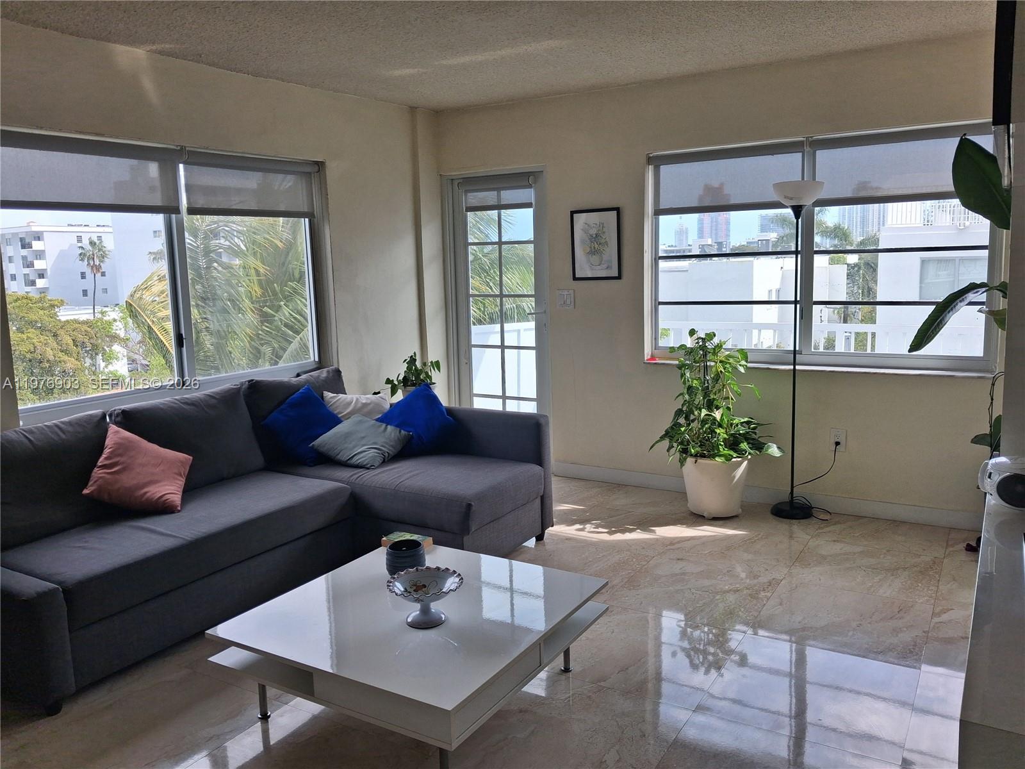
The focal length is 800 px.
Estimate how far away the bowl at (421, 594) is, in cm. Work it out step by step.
Endpoints: (386, 583), (462, 583)
Real span: about 24.0 cm
Span in the image = 462 - 386 = 76 px
Distance from the camera = focal length * real span / span in the image = 800 * 24.0 / 76 = 252.6 cm
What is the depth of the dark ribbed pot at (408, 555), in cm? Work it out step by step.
Endpoints: (385, 557), (425, 557)
Real span: about 14.6 cm
Span in the image = 425 - 385 = 40 px
Distance from the camera = focal length * real span / span in the image = 800 * 14.6 / 40 = 292.0 cm
